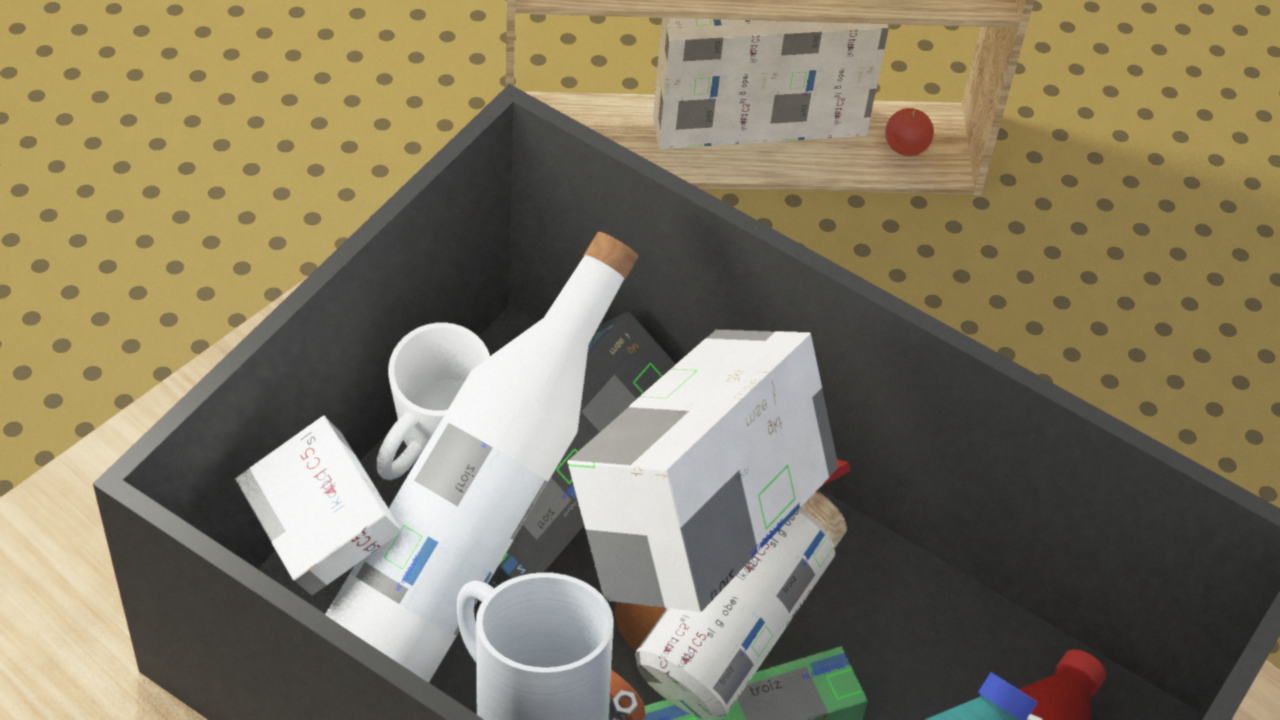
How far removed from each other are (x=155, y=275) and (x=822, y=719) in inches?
63.98

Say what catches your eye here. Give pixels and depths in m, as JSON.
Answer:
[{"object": "bottle", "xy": [481, 474], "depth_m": 1.341}, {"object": "nut", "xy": [627, 696], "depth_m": 1.338}]

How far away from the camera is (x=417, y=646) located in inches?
52.63

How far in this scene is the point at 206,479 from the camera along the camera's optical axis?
1361 mm

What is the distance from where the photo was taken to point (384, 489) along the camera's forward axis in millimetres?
1536

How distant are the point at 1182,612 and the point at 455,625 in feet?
1.510

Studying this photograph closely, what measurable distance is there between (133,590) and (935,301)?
66.55 inches

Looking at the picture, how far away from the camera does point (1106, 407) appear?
278.6cm

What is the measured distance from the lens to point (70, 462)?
5.045 feet

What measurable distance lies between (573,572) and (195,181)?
156.3 centimetres

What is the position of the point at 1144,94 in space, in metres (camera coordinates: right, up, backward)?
(0.711, 0.374, -3.124)

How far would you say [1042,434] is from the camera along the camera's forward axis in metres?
1.372

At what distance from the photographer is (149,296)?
280.2 cm

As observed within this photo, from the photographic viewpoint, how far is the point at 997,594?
4.968 ft

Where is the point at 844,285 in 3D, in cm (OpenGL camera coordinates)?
(12.8, 4.7, -139.0)

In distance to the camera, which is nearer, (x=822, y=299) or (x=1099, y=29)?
(x=822, y=299)

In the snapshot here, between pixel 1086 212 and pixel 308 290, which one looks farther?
pixel 1086 212

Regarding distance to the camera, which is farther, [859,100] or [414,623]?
[859,100]
